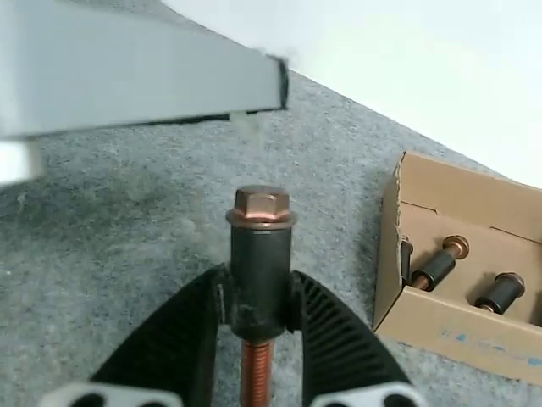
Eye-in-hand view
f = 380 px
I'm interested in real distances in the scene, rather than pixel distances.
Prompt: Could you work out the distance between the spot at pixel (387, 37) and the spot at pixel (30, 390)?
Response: 45.2 centimetres.

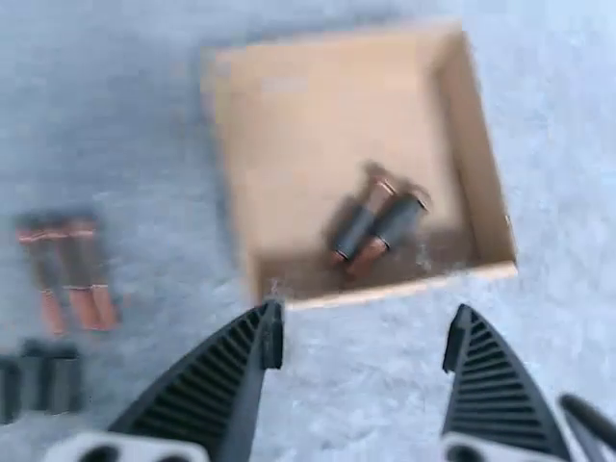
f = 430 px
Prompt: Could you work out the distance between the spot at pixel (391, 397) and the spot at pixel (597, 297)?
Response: 15.8 centimetres.

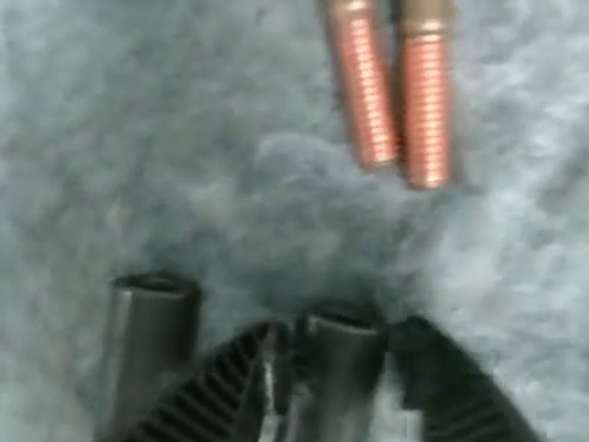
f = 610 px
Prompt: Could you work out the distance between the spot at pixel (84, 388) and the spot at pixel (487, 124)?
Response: 10.0 centimetres.

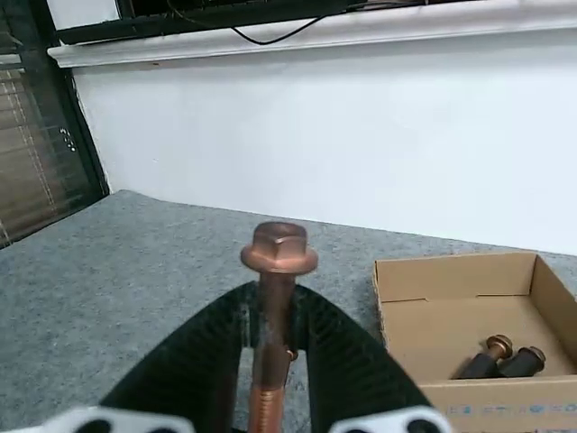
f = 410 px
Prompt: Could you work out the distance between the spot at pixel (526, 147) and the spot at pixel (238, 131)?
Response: 36.4 centimetres.

